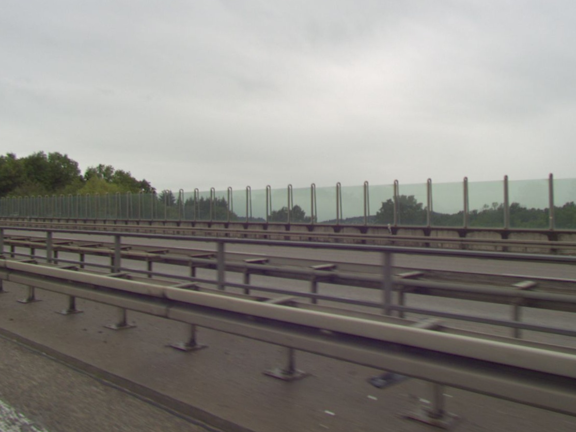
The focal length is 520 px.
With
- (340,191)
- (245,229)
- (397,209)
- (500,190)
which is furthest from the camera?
(245,229)

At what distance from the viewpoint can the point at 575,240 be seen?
21.9 meters

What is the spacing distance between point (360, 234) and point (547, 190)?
1030cm

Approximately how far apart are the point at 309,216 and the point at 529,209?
13300 millimetres

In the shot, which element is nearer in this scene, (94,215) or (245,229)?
(245,229)

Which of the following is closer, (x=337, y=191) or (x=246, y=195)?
(x=337, y=191)

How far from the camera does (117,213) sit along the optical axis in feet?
159

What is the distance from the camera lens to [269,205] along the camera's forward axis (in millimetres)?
35095

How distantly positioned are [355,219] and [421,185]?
183 inches

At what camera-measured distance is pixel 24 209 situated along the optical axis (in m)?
63.6

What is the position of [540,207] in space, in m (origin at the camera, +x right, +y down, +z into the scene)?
(11.41, -0.37, 23.02)

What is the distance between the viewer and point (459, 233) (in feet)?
83.4

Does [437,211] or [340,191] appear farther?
[340,191]

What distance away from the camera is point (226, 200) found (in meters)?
37.9

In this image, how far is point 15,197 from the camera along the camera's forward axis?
80223mm

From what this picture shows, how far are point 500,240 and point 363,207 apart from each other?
26.2 feet

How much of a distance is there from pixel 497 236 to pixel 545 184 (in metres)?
3.12

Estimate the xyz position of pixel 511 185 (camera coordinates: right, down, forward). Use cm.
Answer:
(1048, -139, 2386)

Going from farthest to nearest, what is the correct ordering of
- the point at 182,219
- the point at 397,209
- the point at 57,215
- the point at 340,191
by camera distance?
the point at 57,215 → the point at 182,219 → the point at 340,191 → the point at 397,209

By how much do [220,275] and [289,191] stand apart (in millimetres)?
21589

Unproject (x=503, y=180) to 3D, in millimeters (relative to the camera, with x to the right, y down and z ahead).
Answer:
(10185, -1629, 24033)

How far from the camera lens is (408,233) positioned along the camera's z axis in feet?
89.7

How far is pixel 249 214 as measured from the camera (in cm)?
3646
